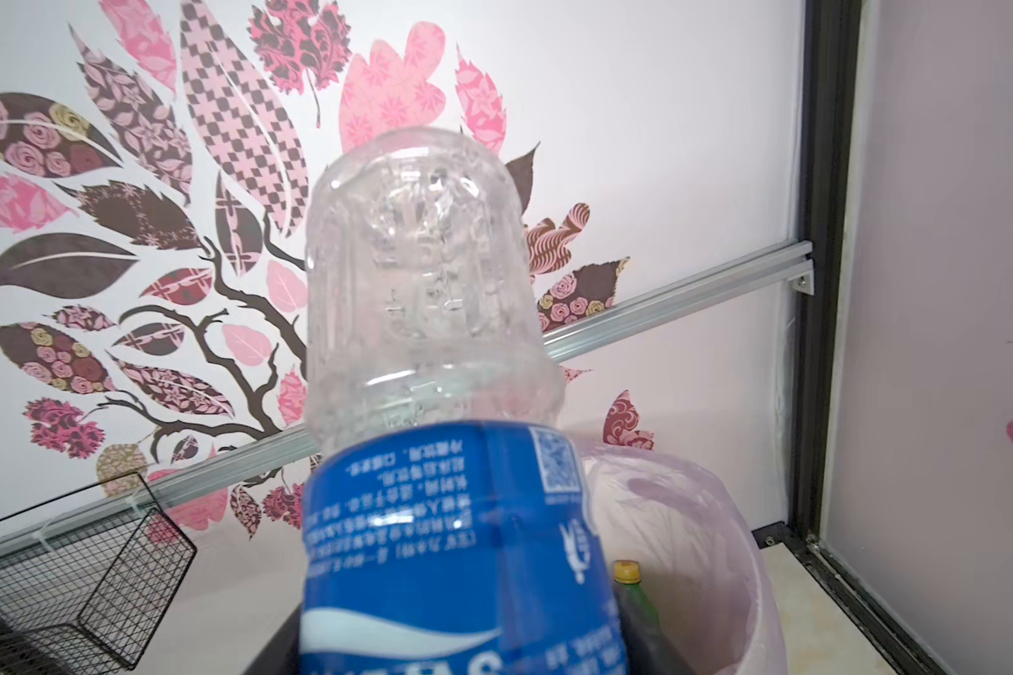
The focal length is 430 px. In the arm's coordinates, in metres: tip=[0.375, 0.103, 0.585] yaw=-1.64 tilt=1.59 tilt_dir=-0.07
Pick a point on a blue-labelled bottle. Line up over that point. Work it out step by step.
Blue-labelled bottle: at (464, 661)
Going straight down, the gripper lands at: (460, 608)
Offset right in the image ≈ 0.010 m
Offset up in the image ≈ -0.026 m
Image right, in the arm's axes = (cos(yaw), sin(yaw)) = (cos(-1.64), sin(-1.64)) = (-0.069, -0.998)
Image up, in the arm's axes = (-sin(yaw), cos(yaw)) = (0.998, -0.069)
Move = offset right × image right + offset up × image up = 0.010 × (-0.069, -0.998) + (-0.026) × (0.998, -0.069) = (-0.027, -0.008) m
Target = tip + move = (0.375, 0.103) + (-0.027, -0.008) = (0.348, 0.095) m
Length of the move = √((-0.027)² + (-0.008)²) = 0.028 m
Already lined up (within 0.02 m)? 0.028 ≥ 0.02, so no
